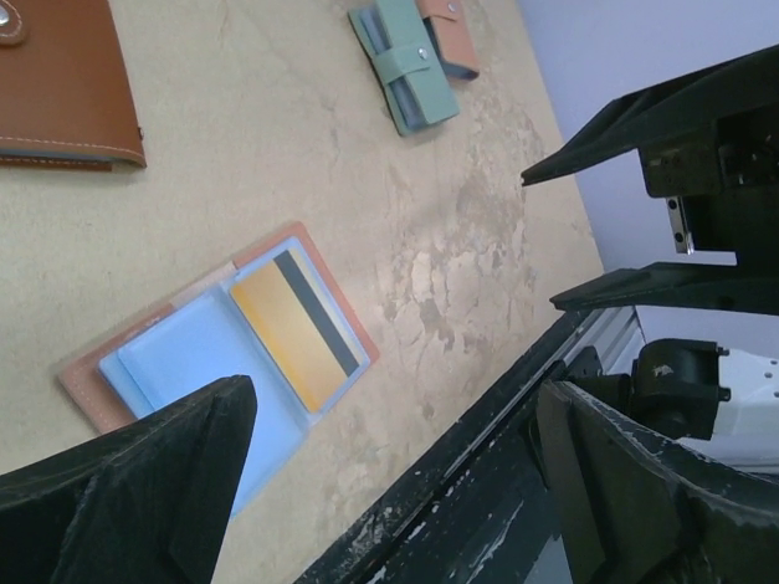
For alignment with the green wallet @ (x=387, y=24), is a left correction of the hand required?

Yes.

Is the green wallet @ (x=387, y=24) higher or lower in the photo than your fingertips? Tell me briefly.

The green wallet @ (x=387, y=24) is higher in the photo.

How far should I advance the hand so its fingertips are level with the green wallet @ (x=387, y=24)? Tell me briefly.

35.2 centimetres more.

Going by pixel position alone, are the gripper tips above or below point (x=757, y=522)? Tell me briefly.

In the 2D image, the gripper tips are above point (x=757, y=522).

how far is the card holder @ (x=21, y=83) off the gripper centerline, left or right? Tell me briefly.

15.6 centimetres left or so.

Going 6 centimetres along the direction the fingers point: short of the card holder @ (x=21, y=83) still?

Yes.

